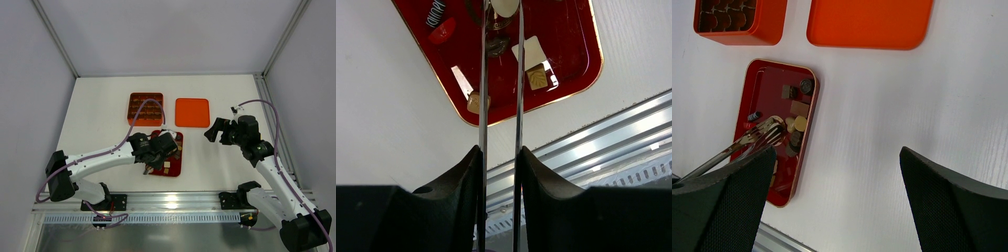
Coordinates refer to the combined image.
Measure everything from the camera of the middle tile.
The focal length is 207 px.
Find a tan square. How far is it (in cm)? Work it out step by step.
Position in the image: (536, 78)
Edges: (533, 67), (540, 88)
Size in the image = √((540 − 533)² + (88 − 67)²) = 22 px
True size ≈ 2.4 cm
Distance from the camera = focal length × true size / size in the image = 207 × 2.4 / 22 = 22.6 cm
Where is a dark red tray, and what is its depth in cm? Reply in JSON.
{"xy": [572, 57], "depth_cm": 22.3}
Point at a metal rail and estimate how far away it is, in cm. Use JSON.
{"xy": [609, 141], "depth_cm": 27.4}
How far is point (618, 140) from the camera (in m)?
0.272
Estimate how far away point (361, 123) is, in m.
0.278
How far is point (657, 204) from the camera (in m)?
0.034
